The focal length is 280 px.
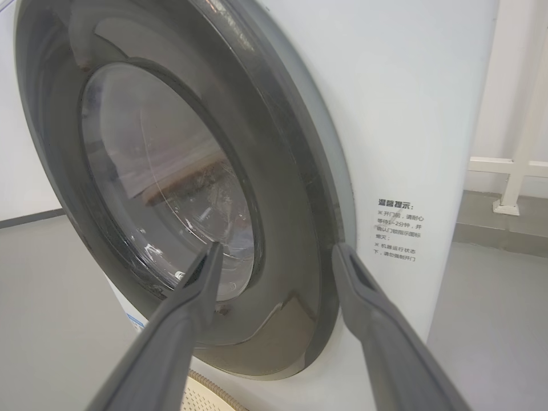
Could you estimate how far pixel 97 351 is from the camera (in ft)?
2.266

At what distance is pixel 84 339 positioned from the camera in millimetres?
734

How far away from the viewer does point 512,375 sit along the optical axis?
530 millimetres

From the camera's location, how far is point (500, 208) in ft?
3.113

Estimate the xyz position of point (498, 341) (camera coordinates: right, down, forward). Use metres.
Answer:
(0.506, 0.307, 0.601)

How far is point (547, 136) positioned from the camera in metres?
0.857

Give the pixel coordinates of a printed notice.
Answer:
[398,230]

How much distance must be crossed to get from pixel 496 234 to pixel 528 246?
9.1cm

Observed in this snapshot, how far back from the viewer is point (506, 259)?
0.836 metres

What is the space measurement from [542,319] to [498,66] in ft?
2.403

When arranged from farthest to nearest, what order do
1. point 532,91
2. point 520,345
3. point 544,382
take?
1. point 532,91
2. point 520,345
3. point 544,382

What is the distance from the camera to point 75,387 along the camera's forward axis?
61.3 cm

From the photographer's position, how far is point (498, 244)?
88.1 cm

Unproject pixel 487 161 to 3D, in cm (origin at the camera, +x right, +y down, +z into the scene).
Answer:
(71.0, -14.7, 94.3)

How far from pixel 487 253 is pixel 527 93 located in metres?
0.500

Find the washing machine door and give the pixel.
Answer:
[297,240]

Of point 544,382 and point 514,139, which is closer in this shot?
point 544,382

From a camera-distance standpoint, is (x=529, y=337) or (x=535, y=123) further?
(x=535, y=123)

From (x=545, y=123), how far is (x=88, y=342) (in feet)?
4.897
